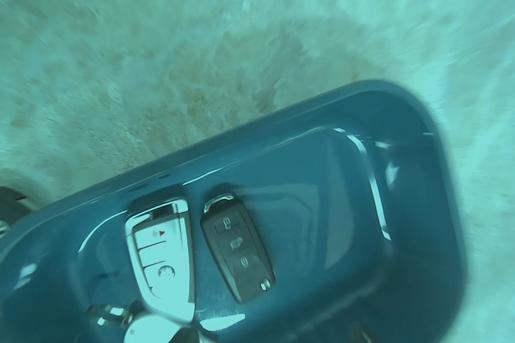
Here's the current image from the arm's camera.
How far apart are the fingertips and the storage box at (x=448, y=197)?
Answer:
~135 mm.
